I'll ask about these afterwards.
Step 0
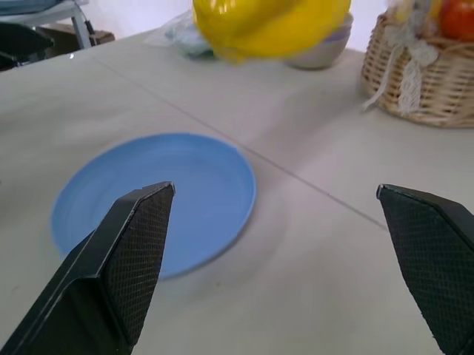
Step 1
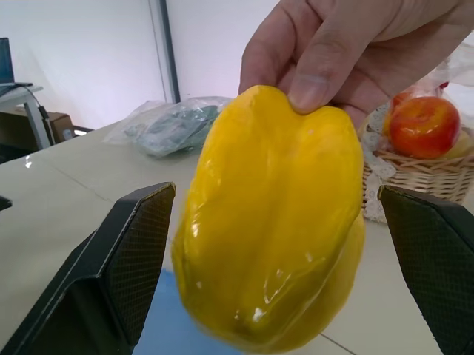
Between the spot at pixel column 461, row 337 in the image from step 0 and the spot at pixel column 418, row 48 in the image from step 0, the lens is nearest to the spot at pixel column 461, row 337 in the image from step 0.
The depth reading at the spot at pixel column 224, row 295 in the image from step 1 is 3.2in.
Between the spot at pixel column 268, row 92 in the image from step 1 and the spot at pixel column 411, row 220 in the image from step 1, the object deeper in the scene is the spot at pixel column 268, row 92 in the image from step 1.
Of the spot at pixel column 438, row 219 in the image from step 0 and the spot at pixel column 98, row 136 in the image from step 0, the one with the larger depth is the spot at pixel column 98, row 136 in the image from step 0.
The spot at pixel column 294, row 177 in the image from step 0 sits 12.7in from the camera.
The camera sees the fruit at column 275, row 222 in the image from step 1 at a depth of 3.2in.
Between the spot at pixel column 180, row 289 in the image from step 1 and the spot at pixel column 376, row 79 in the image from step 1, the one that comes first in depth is the spot at pixel column 180, row 289 in the image from step 1.
